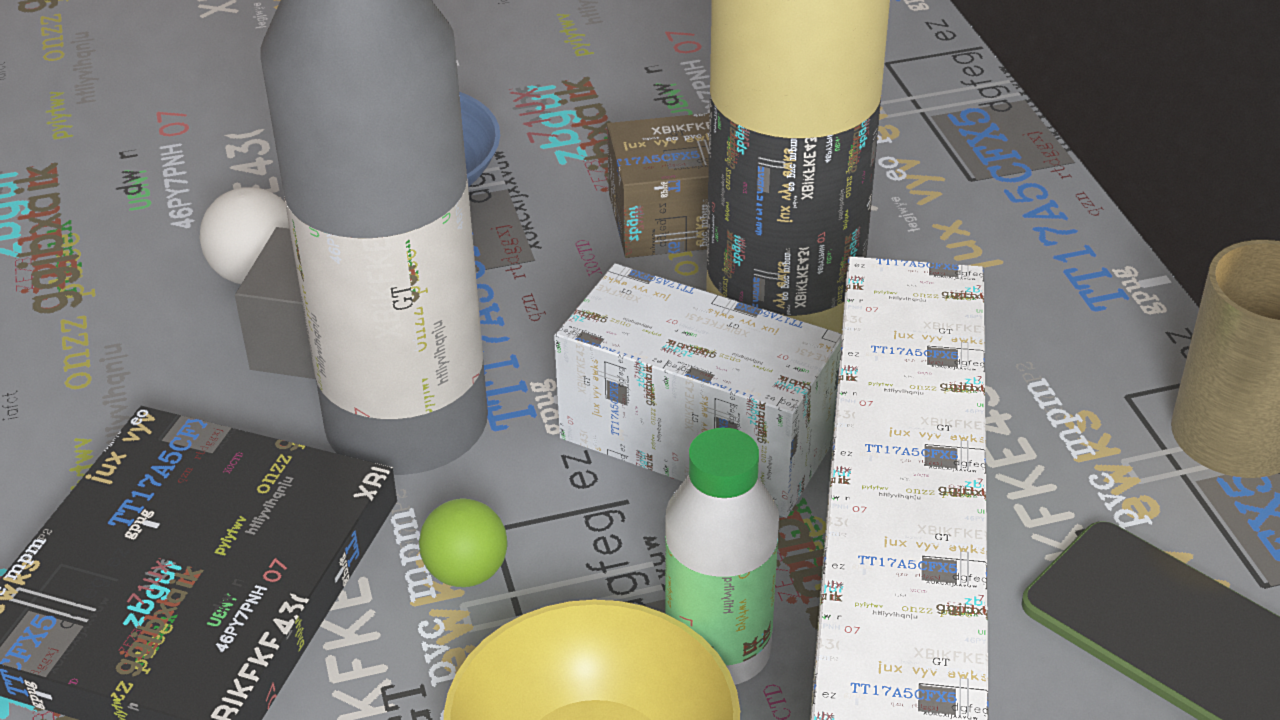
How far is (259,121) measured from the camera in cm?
119.4

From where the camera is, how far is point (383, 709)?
2.729ft

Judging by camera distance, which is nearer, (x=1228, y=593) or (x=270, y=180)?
(x=1228, y=593)

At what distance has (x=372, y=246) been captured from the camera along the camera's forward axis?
847mm

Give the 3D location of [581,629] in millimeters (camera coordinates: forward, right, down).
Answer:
(829, -27, 123)

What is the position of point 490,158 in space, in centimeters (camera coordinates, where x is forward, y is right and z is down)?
(110.1, -9.1, -12.2)

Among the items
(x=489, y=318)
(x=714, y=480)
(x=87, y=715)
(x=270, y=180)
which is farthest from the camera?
(x=270, y=180)

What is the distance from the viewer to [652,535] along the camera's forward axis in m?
0.912

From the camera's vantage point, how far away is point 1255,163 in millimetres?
1375

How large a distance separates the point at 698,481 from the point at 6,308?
48.8 cm

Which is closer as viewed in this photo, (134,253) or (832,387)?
(832,387)

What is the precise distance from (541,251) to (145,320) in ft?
0.765

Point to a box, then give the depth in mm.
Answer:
[660,183], 1048 mm

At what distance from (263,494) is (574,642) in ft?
0.598

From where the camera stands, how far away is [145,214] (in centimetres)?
111.9

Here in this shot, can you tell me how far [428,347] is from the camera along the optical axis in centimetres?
89.6

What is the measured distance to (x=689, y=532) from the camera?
0.784 meters

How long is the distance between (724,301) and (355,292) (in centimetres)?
19.2
